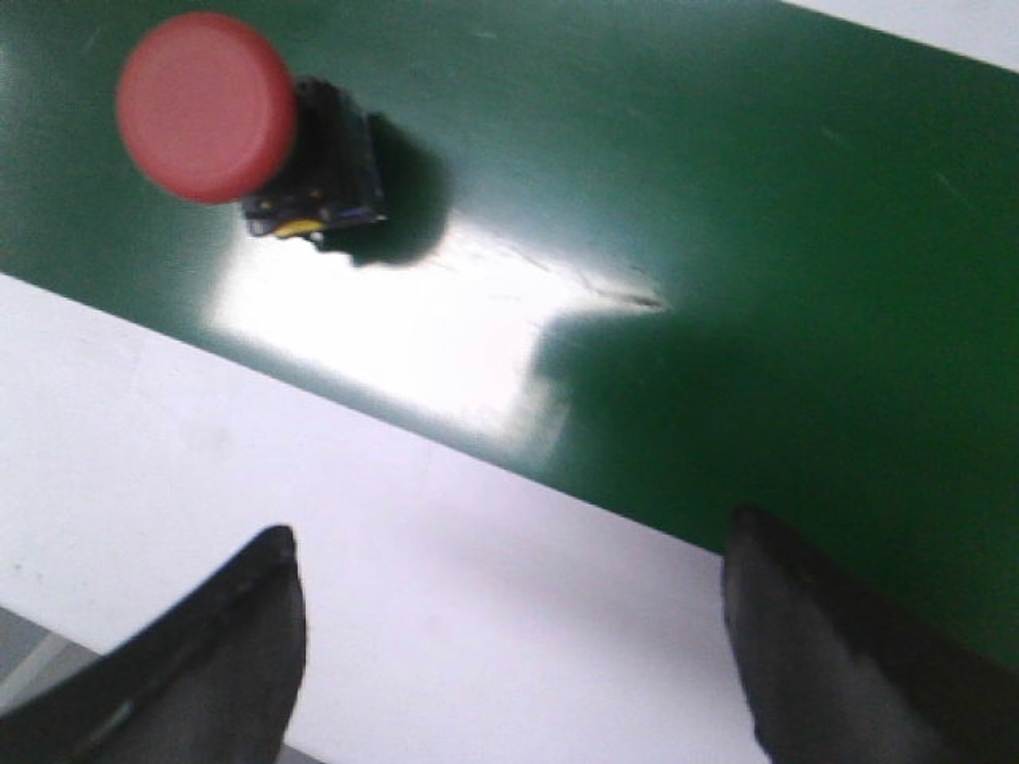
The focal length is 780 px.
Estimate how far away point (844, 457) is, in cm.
21.0
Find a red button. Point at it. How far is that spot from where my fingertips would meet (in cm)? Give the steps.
Where the fingertips would meet: pixel (520, 576), depth ≈ 11.7 cm
Red button: pixel (207, 110), depth ≈ 15.9 cm
Ahead = object depth − fingertip depth = 15.9 − 11.7 = 4.2 cm
Right of the fingertips ≈ -6.3 cm
Down from the fingertips ≈ -8.3 cm
Total distance = √(ahead² + right² + down²) = √(4.2² + (-6.3)² + (-8.3)²) = 11.2 cm
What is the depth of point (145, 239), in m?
0.235
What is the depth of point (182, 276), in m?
0.234
